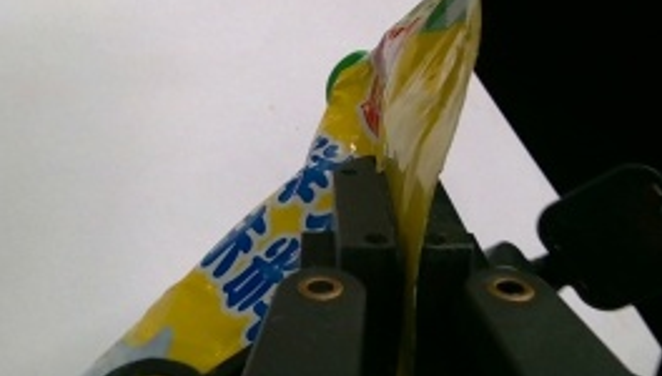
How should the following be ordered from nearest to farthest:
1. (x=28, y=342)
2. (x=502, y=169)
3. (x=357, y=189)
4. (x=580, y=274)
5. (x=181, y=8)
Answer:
1. (x=357, y=189)
2. (x=28, y=342)
3. (x=580, y=274)
4. (x=181, y=8)
5. (x=502, y=169)

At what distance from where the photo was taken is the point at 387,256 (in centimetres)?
8.2

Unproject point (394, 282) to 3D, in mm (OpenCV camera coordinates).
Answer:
(10, 14, 84)

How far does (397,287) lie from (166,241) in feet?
0.688

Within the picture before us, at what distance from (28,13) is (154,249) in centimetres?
14.2

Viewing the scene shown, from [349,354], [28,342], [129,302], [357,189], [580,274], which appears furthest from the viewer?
[580,274]

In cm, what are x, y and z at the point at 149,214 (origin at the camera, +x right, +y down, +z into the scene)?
(-9.2, 1.3, 27.3)

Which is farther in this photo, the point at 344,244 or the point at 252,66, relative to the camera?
the point at 252,66

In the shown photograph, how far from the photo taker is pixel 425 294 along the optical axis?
0.082 m

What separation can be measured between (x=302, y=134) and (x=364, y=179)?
0.269 metres

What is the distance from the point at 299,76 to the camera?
1.311ft

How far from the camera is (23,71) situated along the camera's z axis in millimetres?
265

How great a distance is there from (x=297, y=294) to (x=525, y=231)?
1.536ft

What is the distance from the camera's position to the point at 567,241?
31.8cm

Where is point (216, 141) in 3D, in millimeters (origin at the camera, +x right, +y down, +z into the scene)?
(-68, -28, 322)

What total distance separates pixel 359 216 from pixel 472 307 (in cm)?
2.6

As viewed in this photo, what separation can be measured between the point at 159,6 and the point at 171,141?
101mm

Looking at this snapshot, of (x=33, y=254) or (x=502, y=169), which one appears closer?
(x=33, y=254)

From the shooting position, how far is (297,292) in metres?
0.074

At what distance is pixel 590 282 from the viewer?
12.46 inches

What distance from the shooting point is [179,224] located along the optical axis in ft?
0.920

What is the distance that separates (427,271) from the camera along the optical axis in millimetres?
81

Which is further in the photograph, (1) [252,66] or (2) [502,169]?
(2) [502,169]
